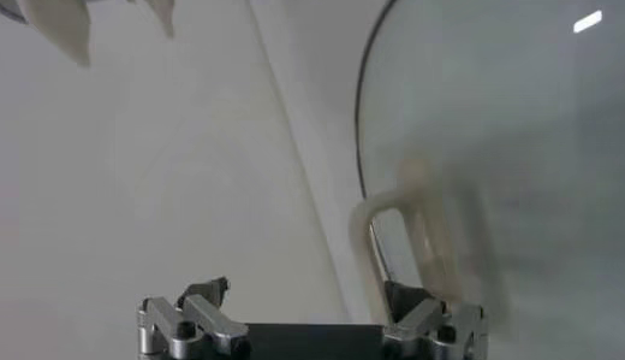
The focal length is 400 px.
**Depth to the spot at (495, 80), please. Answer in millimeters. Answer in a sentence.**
It's about 203 mm away.

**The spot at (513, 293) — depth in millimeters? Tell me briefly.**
About 237 mm.

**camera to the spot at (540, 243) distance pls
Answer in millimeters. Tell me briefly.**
Looks like 207 mm.

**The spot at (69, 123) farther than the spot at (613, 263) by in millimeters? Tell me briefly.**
332 mm, approximately.

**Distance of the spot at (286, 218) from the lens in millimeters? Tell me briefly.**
About 546 mm.

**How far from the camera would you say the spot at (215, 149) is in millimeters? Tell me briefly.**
About 537 mm from the camera.

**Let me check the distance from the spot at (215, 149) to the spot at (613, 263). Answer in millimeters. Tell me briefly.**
Approximately 454 mm.

